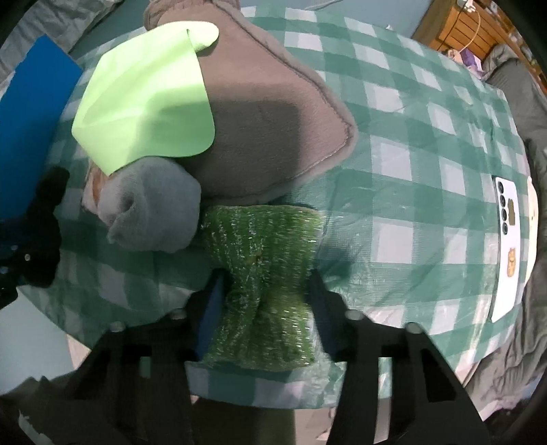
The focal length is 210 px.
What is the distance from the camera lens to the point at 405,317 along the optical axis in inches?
4.25

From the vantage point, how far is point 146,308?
0.379 feet

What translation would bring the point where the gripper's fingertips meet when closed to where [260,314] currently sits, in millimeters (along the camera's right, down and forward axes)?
(-3, 12, -26)

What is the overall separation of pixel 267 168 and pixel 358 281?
8.4 centimetres

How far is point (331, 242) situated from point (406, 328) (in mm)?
64

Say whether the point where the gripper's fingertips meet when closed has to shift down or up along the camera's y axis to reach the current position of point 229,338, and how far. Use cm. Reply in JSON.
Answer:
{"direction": "down", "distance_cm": 2.5}

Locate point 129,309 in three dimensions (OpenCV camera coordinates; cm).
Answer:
(-9.4, 6.1, 11.6)

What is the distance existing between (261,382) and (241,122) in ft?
0.54

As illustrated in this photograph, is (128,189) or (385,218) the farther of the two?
(385,218)

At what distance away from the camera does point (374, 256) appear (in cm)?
11.3

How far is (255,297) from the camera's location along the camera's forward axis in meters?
0.10

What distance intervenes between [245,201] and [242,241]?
0.074 feet

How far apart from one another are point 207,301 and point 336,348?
5.4cm

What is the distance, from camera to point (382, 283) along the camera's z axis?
0.11 m

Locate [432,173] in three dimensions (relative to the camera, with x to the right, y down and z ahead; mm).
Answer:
(123, -35, 115)

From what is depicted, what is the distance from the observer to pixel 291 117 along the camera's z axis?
11.6cm

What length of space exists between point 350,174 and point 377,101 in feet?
0.22

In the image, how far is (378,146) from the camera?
0.389 feet

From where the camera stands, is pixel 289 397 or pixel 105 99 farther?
pixel 289 397

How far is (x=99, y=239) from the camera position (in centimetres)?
12.1

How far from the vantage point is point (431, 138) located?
11.7 cm

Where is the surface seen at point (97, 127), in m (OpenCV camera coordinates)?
(-0.098, -0.055, 0.085)

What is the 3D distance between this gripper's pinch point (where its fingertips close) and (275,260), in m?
0.03

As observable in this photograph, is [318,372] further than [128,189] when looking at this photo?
Yes

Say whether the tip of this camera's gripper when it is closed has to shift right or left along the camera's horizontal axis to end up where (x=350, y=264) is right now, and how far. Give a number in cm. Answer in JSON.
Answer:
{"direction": "right", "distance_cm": 4.8}
